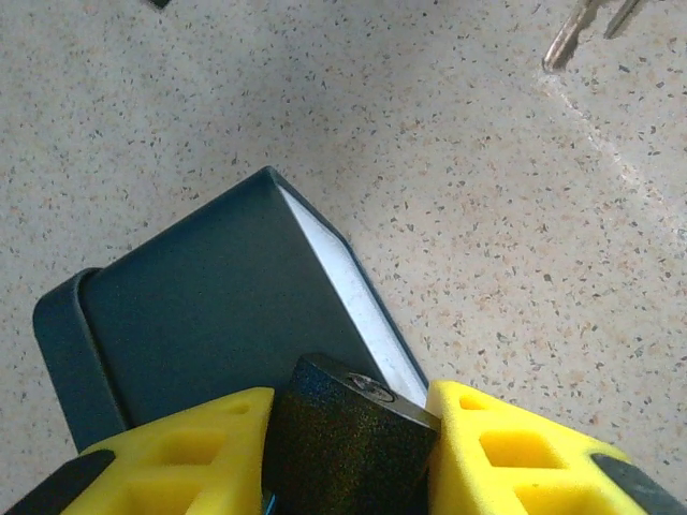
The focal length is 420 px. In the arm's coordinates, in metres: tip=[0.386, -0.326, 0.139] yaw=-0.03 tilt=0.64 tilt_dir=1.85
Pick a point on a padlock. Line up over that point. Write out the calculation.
Padlock: at (341, 451)
Where the gripper would land: (349, 410)
Gap right in the image ≈ 0.003 m
Gap up in the image ≈ -0.003 m
Image right, in the arm's axes = (cos(yaw), sin(yaw)) = (cos(-0.03), sin(-0.03)) = (1.000, -0.030)
Image up, in the arm's axes = (-sin(yaw), cos(yaw)) = (0.030, 1.000)
Move = gap right × image right + gap up × image up = 0.003 × (1.000, -0.030) + (-0.003) × (0.030, 1.000) = (0.003, -0.003) m
New position = tip + move = (0.386, -0.326) + (0.003, -0.003) = (0.389, -0.329) m
Distance to move = √(0.003² + (-0.003)²) = 0.004 m
Already lined up (within 0.02 m)? 0.004 < 0.02, so yes
